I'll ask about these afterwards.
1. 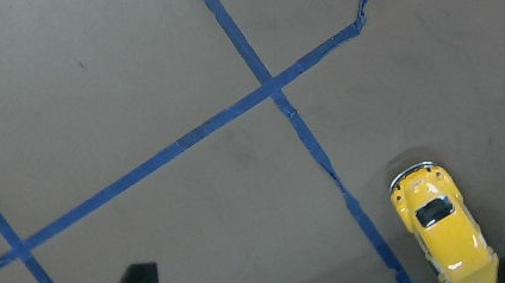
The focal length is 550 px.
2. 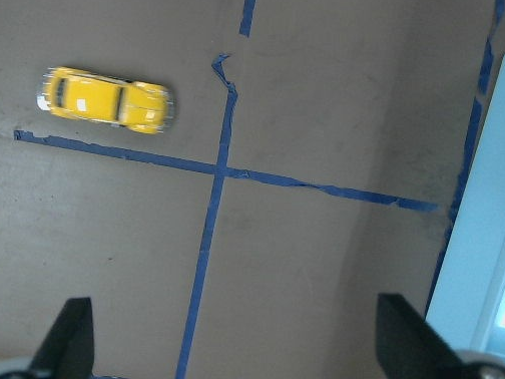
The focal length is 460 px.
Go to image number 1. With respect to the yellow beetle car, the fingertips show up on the left side of the frame.
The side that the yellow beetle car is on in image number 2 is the left.
